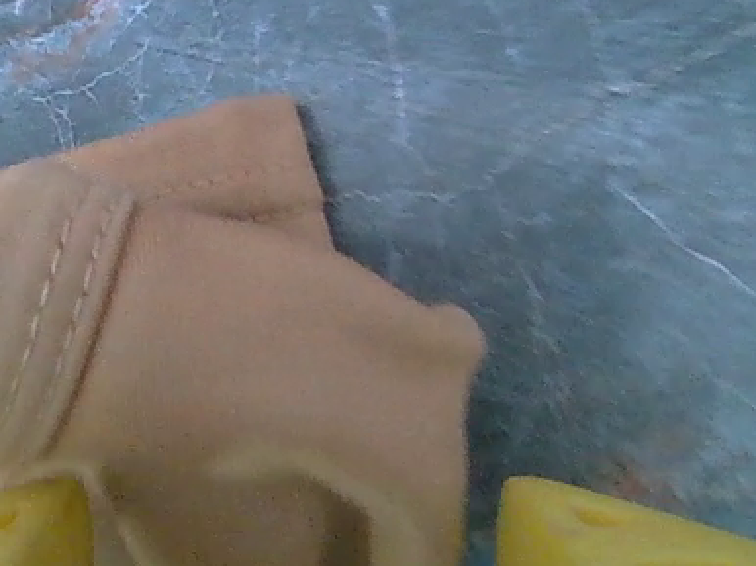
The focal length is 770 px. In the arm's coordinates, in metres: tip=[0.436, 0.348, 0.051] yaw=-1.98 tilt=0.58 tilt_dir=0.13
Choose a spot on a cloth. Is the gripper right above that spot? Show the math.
Cloth: pixel (132, 312)
Spot straight below the gripper: (301, 506)
Offset right in the picture ≈ -0.021 m
Offset up in the picture ≈ 0.025 m
Picture right, in the arm's axes = (cos(yaw), sin(yaw)) = (cos(-1.98), sin(-1.98)) = (-0.398, -0.917)
Picture up, in the arm's axes = (-sin(yaw), cos(yaw)) = (0.917, -0.398)
Move = offset right · picture right + offset up · picture up = -0.021 · (-0.398, -0.917) + 0.025 · (0.917, -0.398) = (0.031, 0.009) m
Target = tip + move = (0.436, 0.348) + (0.031, 0.009) = (0.467, 0.357) m
Distance to move = √(0.031² + 0.009²) = 0.032 m
Lined up (within 0.02 m)? 0.032 ≥ 0.02, so no
